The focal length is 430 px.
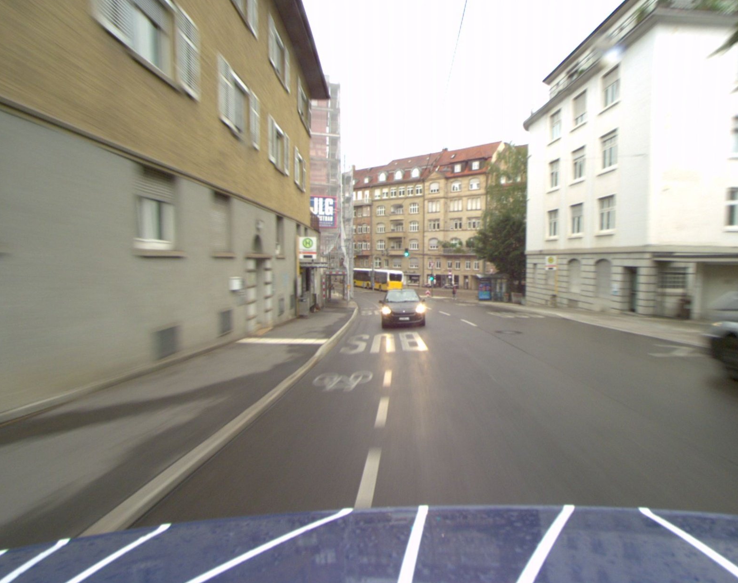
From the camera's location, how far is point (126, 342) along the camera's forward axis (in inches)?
282

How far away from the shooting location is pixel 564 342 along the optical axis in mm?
11221

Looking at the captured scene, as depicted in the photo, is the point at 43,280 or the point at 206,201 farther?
the point at 206,201

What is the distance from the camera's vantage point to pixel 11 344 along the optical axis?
5.20m

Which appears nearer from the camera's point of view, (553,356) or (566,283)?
(553,356)

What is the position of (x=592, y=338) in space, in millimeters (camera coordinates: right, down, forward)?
(6777, 1416, 12160)

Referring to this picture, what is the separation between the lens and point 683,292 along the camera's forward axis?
60.3 feet

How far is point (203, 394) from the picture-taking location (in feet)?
22.4

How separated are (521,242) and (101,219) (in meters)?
36.8

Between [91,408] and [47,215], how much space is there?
2483mm

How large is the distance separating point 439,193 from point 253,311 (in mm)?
68866

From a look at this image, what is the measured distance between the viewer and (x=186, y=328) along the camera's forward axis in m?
8.87

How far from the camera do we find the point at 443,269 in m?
77.7

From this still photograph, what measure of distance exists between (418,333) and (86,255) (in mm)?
10105

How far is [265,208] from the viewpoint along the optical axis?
14.1 m

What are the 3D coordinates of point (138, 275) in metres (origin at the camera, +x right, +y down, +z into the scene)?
(-3.60, -0.26, 7.47)

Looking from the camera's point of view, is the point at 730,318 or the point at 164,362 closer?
the point at 730,318

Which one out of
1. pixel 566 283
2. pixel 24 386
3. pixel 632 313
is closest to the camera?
pixel 24 386

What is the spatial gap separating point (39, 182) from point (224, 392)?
3541 millimetres

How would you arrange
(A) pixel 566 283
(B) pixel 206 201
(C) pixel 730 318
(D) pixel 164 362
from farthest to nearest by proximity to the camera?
1. (A) pixel 566 283
2. (B) pixel 206 201
3. (D) pixel 164 362
4. (C) pixel 730 318

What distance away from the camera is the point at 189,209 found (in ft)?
29.7

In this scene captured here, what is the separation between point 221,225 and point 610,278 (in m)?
20.0

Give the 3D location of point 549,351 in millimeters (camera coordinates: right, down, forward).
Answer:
(4377, 1438, 9833)
